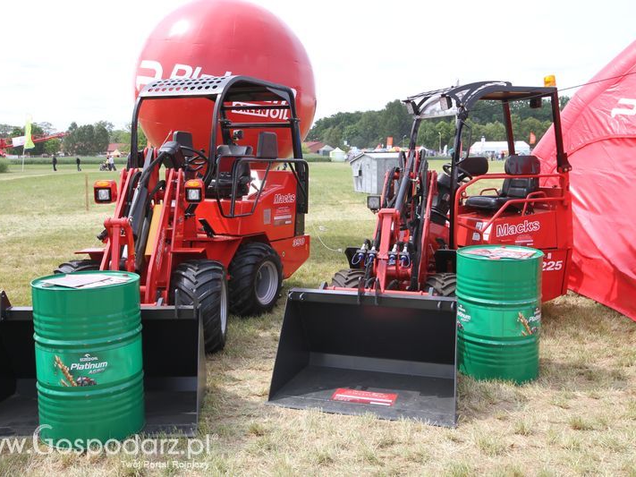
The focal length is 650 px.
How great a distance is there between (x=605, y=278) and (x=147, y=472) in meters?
5.53

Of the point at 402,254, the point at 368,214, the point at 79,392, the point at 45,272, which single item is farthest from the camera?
the point at 368,214

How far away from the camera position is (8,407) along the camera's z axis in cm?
419

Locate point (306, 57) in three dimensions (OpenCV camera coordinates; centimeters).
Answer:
(-18, -283, 1025)

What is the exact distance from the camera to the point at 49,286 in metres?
3.60

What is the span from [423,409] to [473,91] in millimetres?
3154

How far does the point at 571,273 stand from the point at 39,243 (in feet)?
29.8

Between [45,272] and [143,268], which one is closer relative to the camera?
[143,268]

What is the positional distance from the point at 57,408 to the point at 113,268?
133 centimetres

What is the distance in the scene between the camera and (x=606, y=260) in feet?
23.5

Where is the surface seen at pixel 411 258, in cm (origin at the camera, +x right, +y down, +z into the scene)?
(82, 17, 571)

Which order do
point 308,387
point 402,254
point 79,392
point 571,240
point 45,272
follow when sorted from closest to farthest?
point 79,392 < point 308,387 < point 402,254 < point 571,240 < point 45,272

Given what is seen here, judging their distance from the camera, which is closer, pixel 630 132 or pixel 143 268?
pixel 143 268

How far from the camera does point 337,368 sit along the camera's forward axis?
16.3 feet

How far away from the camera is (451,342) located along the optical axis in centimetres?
467

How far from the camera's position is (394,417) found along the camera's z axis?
13.5 ft

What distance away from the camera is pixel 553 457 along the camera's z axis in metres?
3.62

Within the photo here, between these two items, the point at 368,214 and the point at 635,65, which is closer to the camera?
the point at 635,65

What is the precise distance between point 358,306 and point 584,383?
1774 mm

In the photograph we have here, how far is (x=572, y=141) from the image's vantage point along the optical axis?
8.13 meters

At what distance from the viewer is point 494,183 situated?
2608 cm

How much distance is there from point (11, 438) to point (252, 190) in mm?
4346

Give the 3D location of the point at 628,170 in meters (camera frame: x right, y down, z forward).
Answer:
(3.29, -0.72, 6.99)
